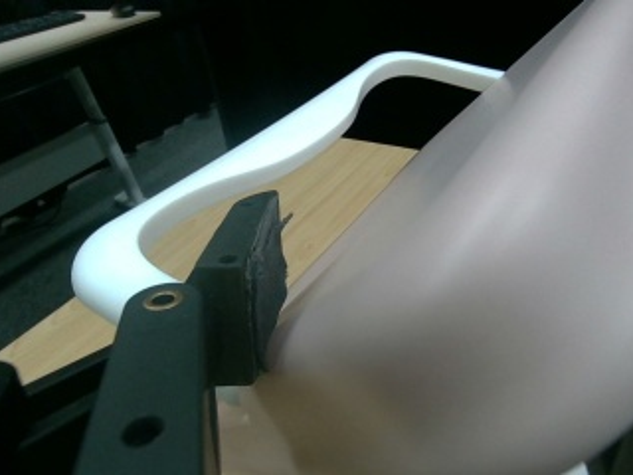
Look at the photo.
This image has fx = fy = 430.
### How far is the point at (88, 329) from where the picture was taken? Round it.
0.42m

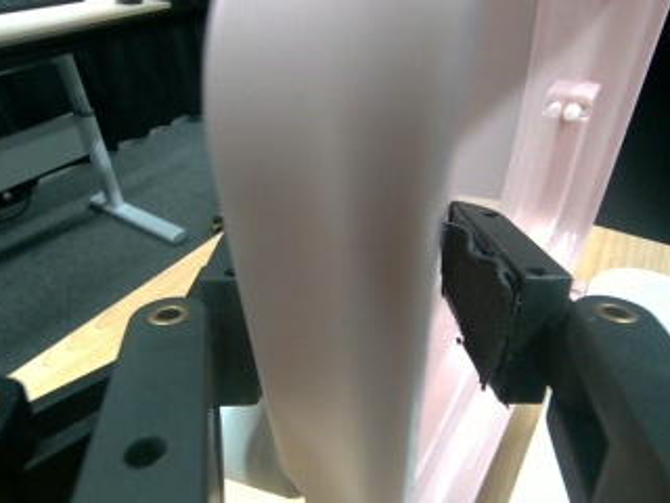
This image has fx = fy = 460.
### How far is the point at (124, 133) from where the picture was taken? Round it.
2.19m

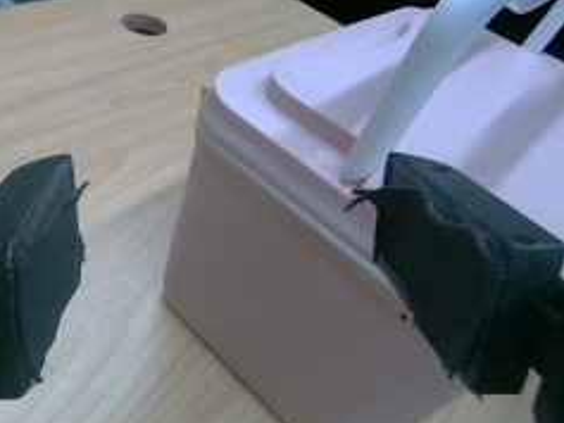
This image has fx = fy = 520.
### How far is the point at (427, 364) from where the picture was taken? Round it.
0.20m

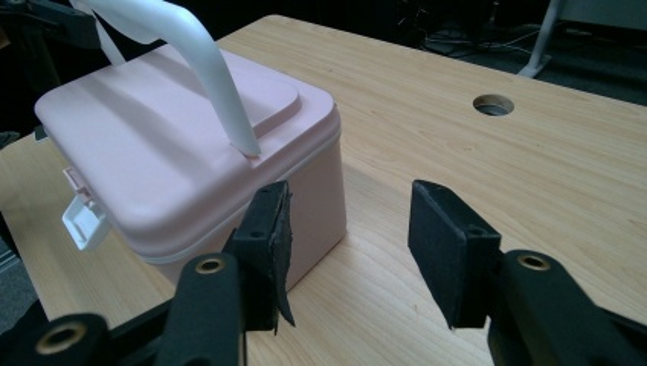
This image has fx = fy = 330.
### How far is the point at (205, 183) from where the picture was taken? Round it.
0.17m

